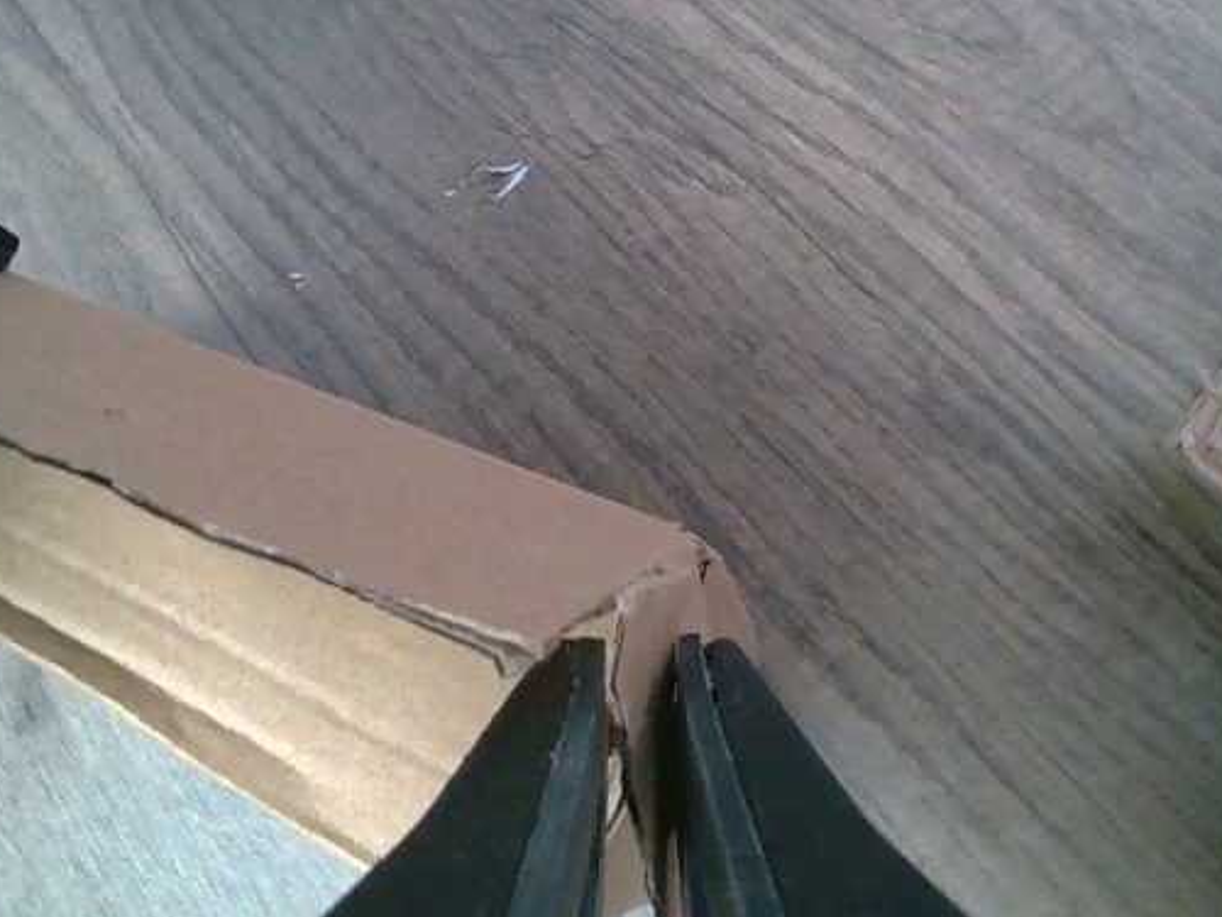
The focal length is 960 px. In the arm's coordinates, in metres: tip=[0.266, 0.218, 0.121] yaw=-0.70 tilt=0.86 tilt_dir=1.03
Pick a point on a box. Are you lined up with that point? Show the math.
Box: pixel (125, 470)
Where the gripper would land if lowered straight down: (639, 694)
Gap right in the image ≈ -0.051 m
Gap up in the image ≈ 0.021 m
Image right, in the arm's axes = (cos(yaw), sin(yaw)) = (cos(-0.70), sin(-0.70)) = (0.765, -0.644)
Image up, in the arm's axes = (-sin(yaw), cos(yaw)) = (0.644, 0.765)
Move = gap right × image right + gap up × image up = -0.051 × (0.765, -0.644) + 0.021 × (0.644, 0.765) = (-0.025, 0.049) m
New position = tip + move = (0.266, 0.218) + (-0.025, 0.049) = (0.241, 0.267) m
Distance to move = √((-0.025)² + 0.049²) = 0.055 m
Lined up (within 0.02 m)? 0.055 ≥ 0.02, so no
